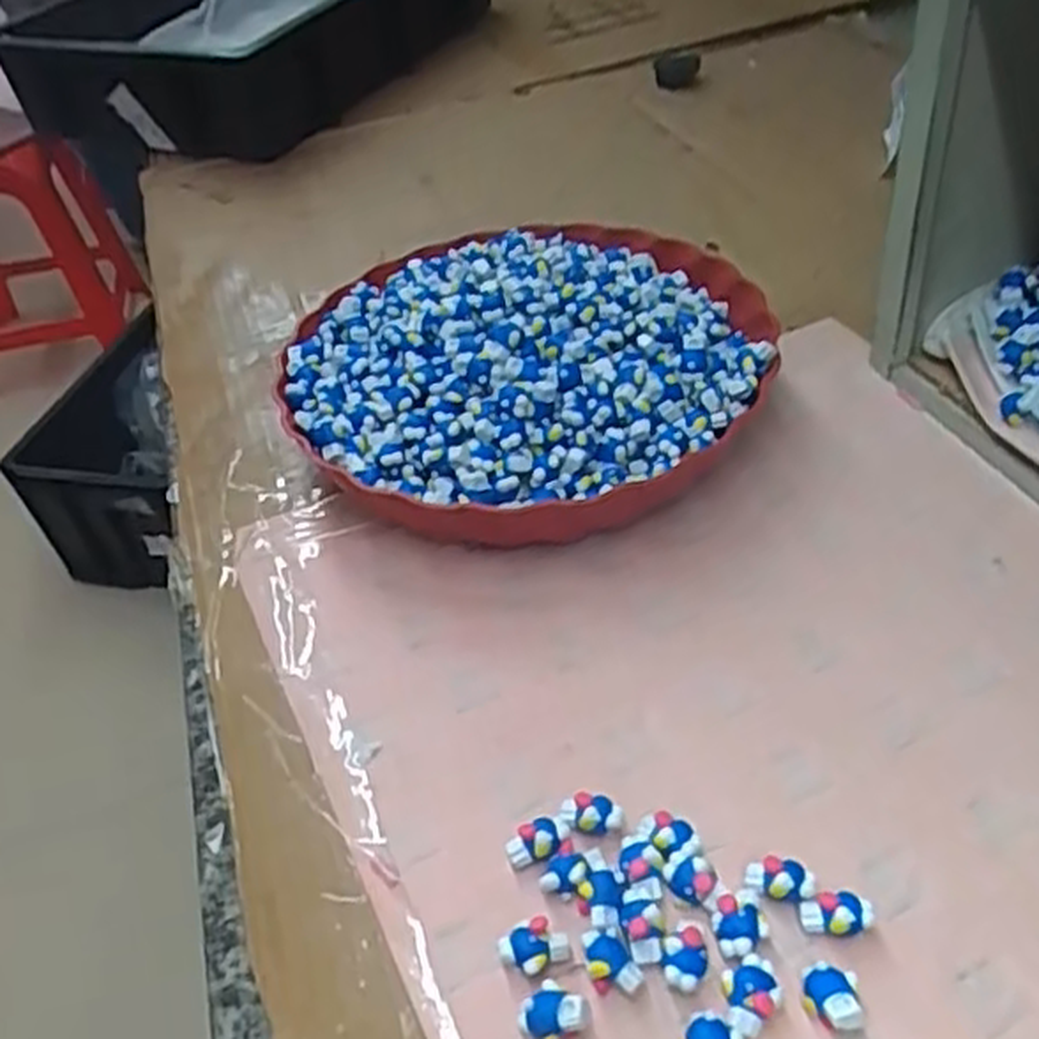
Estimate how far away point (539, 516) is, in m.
0.458
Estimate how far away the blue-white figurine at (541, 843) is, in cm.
33.9
